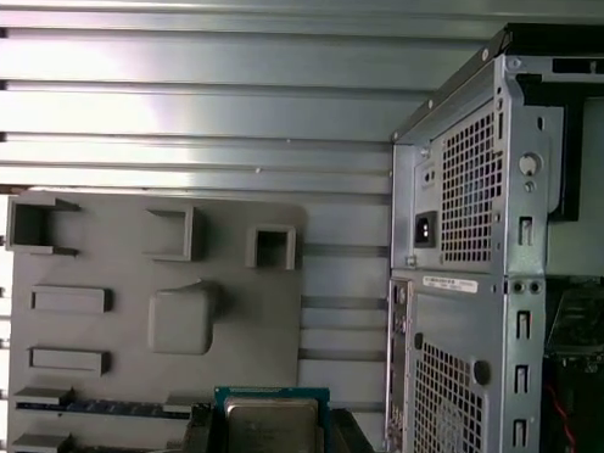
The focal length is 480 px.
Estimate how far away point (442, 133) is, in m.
0.299
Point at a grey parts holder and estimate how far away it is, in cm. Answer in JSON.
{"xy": [152, 301], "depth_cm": 22.5}
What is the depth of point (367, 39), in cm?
36.1
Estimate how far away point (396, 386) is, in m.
0.336
